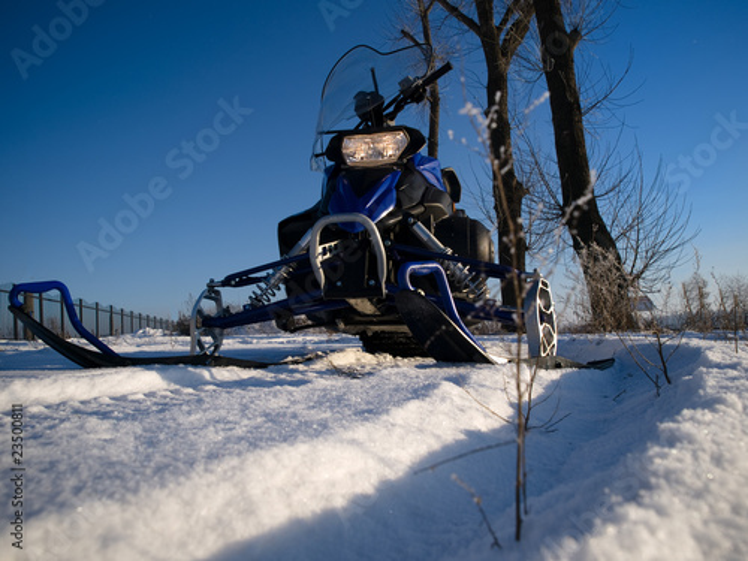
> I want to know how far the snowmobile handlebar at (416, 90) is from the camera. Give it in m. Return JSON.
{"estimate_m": 2.04}
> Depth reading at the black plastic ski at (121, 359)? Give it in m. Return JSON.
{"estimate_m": 1.68}
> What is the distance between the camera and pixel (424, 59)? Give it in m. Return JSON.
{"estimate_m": 2.21}
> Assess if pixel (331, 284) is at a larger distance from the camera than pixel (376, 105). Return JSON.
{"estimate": false}
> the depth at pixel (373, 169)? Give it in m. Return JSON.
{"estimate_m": 1.78}
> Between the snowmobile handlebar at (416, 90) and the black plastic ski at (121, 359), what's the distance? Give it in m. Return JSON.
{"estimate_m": 1.40}
